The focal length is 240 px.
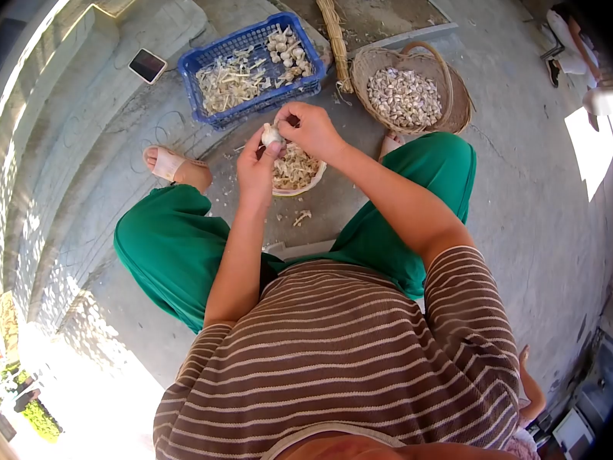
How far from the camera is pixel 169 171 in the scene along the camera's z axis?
62.2 centimetres

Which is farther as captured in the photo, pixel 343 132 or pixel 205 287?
pixel 343 132

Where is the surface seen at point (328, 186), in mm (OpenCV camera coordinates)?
(79, -153, 828)

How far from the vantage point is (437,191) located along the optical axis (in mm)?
340

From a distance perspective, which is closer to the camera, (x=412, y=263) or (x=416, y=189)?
(x=416, y=189)

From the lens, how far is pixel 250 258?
0.371 m

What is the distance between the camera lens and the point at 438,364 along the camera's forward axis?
0.169 m

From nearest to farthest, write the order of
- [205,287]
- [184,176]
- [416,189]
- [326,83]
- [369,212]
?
[416,189] → [205,287] → [369,212] → [184,176] → [326,83]

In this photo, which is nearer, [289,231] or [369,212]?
[369,212]

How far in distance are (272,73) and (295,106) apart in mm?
420

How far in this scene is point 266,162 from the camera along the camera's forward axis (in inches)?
14.00

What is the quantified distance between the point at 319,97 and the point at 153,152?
0.596 m

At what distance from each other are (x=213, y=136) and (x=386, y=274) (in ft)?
2.070

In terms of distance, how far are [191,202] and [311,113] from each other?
1.017 feet

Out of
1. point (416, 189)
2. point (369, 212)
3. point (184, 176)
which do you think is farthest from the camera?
point (184, 176)

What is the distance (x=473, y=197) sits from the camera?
850 millimetres

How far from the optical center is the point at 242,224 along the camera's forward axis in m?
0.357

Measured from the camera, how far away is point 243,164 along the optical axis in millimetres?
357

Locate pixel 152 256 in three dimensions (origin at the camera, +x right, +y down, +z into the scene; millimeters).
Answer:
(-243, 40, 315)

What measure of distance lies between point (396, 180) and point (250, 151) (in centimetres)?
23.1

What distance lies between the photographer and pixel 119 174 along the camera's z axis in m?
0.694

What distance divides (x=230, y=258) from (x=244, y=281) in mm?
43

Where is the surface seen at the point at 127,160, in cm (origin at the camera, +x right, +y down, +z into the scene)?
(-67.5, -27.7, 68.2)
